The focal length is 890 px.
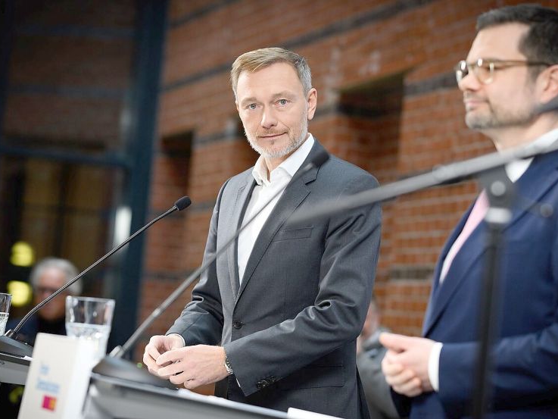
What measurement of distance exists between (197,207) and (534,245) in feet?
17.4

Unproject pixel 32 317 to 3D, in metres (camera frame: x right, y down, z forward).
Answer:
(-1.35, 0.59, 4.95)

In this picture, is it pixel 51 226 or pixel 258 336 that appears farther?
pixel 51 226

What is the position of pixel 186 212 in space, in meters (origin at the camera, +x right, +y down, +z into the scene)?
(-0.77, 0.03, 7.43)

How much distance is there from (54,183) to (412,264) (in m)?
4.06

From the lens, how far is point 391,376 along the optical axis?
67.7 inches

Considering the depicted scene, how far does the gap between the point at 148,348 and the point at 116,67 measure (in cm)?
619

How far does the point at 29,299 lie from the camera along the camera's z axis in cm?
743

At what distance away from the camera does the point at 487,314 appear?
1.29m

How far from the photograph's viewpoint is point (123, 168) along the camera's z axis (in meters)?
7.89

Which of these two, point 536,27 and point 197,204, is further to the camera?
point 197,204

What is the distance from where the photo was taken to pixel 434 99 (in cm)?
465

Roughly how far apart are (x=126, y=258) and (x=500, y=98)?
6.24 m

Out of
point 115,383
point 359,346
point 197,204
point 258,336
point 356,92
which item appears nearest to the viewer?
point 115,383

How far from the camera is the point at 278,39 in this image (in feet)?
20.2

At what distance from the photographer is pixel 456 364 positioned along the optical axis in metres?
1.65

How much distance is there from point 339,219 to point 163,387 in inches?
26.2

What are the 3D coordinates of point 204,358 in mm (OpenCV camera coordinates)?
(-165, 328, 1969)

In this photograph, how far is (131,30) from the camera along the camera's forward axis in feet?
26.3

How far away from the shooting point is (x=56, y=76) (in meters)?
7.86

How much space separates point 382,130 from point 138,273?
319cm

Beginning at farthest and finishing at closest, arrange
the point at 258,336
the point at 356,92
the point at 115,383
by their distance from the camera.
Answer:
the point at 356,92 > the point at 258,336 > the point at 115,383

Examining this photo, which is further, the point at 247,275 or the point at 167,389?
the point at 247,275
